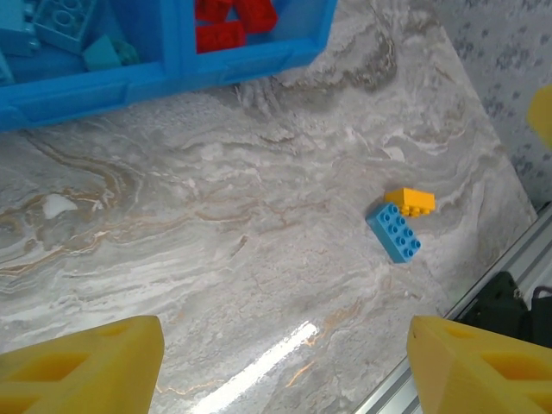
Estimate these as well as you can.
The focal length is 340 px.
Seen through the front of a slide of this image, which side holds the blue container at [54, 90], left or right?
left
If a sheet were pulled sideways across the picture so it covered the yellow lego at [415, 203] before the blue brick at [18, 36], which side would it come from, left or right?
right
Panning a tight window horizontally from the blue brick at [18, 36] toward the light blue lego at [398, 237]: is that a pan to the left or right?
right
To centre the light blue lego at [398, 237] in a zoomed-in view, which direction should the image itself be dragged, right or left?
left
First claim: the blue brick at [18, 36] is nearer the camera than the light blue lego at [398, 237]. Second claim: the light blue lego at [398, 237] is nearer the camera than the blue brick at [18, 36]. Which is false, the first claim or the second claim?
the second claim
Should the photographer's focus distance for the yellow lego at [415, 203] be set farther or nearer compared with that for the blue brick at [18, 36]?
farther
